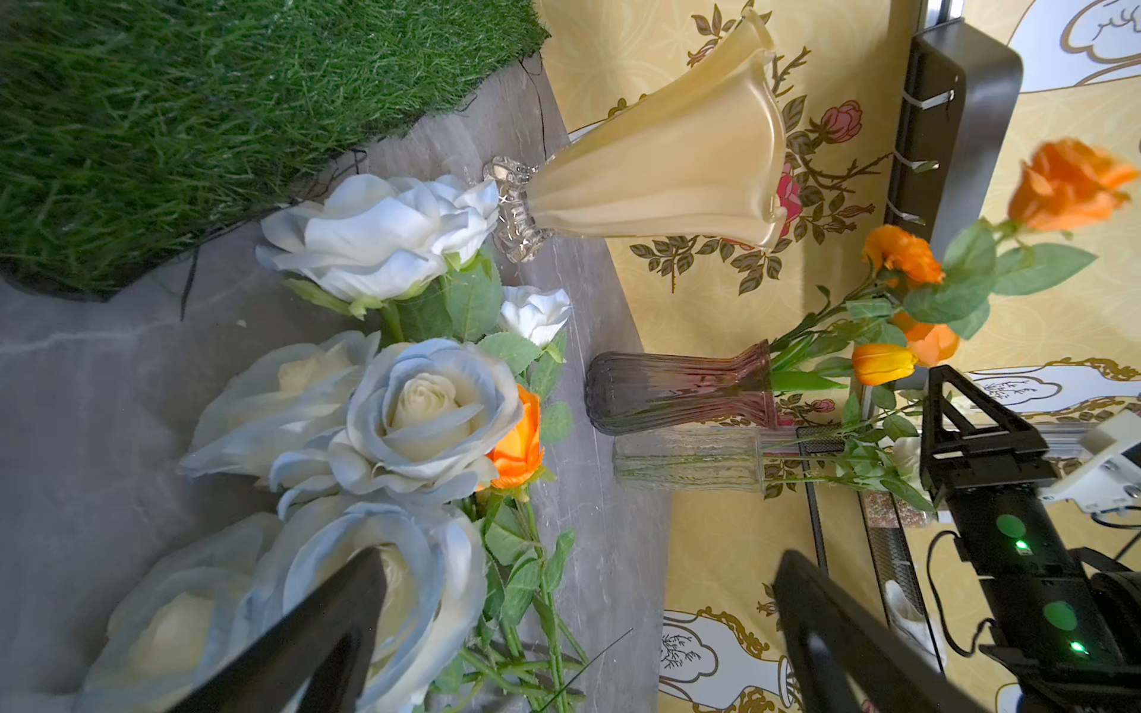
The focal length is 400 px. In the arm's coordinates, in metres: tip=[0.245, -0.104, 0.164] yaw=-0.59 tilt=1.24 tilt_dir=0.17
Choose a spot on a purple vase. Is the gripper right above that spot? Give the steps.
Purple vase: at (648, 392)
Where the gripper would land: (285, 531)
Offset right in the image: about 0.380 m
Offset up in the image: about 0.090 m
Image right, in the arm's axes = (cos(yaw), sin(yaw)) = (cos(-0.59), sin(-0.59)) = (0.831, -0.556)
Image up, in the arm's axes = (-sin(yaw), cos(yaw)) = (0.556, 0.831)
Move = offset right * image right + offset up * image up = 0.380 * (0.831, -0.556) + 0.090 * (0.556, 0.831) = (0.366, -0.136) m
Target = tip + move = (0.245, -0.104) + (0.366, -0.136) = (0.611, -0.240) m
Distance to move = sqrt(0.366^2 + (-0.136)^2) = 0.390 m
Lined up (within 0.02 m)? 0.390 >= 0.02, so no
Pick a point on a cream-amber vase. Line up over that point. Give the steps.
Cream-amber vase: at (675, 169)
Where the gripper would land: (285, 531)
Offset right in the image: about 0.153 m
Offset up in the image: about 0.202 m
Image right, in the arm's axes = (cos(yaw), sin(yaw)) = (cos(-0.59), sin(-0.59)) = (0.831, -0.556)
Image up, in the arm's axes = (-sin(yaw), cos(yaw)) = (0.556, 0.831)
Move = offset right * image right + offset up * image up = 0.153 * (0.831, -0.556) + 0.202 * (0.556, 0.831) = (0.239, 0.083) m
Target = tip + move = (0.245, -0.104) + (0.239, 0.083) = (0.484, -0.021) m
Distance to move = sqrt(0.239^2 + 0.083^2) = 0.253 m
Lined up before moving (within 0.02 m)? 0.253 >= 0.02, so no
